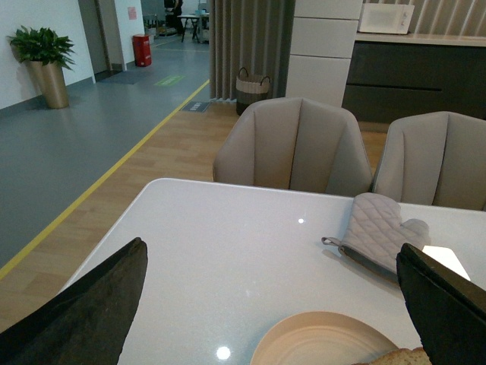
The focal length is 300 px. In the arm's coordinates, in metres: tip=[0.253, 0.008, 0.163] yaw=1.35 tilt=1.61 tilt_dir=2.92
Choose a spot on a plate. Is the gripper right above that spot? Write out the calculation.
Plate: pixel (320, 338)
Spot straight below the gripper: below the image
Offset right in the image ~ 0.112 m
Offset up in the image ~ 0.203 m
Image right, in the arm's axes = (cos(yaw), sin(yaw)) = (cos(1.35), sin(1.35)) = (0.219, 0.976)
Image up, in the arm's axes = (-sin(yaw), cos(yaw)) = (-0.976, 0.219)
Move = offset right * image right + offset up * image up = 0.112 * (0.219, 0.976) + 0.203 * (-0.976, 0.219) = (-0.174, 0.154) m
Goal = tip + move = (0.253, 0.008) + (-0.174, 0.154) = (0.079, 0.162) m
Distance to move = sqrt((-0.174)**2 + 0.154**2) = 0.232 m
Lined up (within 0.02 m)? 0.232 >= 0.02, so no
